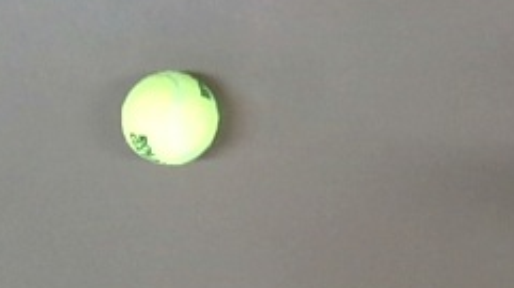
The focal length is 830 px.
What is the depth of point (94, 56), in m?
0.631
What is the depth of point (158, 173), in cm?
64.4
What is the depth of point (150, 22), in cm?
62.8
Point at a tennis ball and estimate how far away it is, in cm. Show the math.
Pixel: (169, 109)
Endpoints: (122, 117), (218, 117)
Span in the image = 218 - 122 = 96 px
Actual span: about 6.7 cm
Distance from the camera = focal length * actual span / span in the image = 830 * 6.7 / 96 = 57.9 cm
